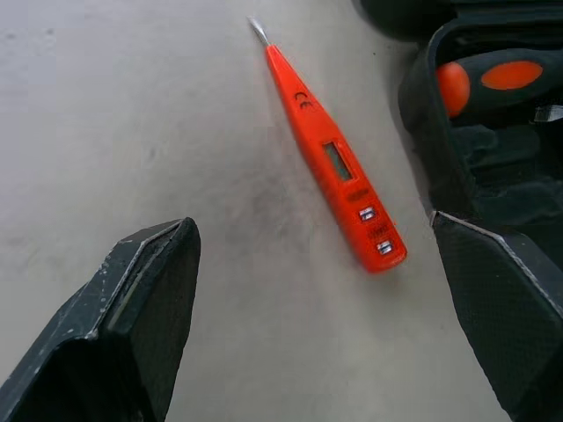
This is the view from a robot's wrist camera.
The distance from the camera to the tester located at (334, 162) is 14.7 cm.
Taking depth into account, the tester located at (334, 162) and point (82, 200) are 9.9 cm apart.
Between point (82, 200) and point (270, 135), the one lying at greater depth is point (270, 135).
